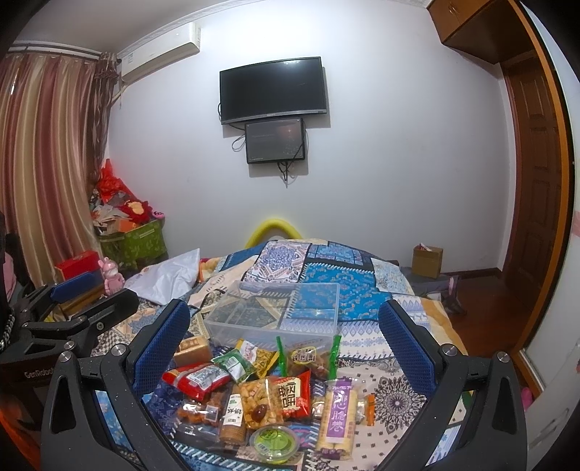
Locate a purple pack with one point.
(339, 417)
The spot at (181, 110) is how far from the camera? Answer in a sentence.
The depth is 1.42 meters.
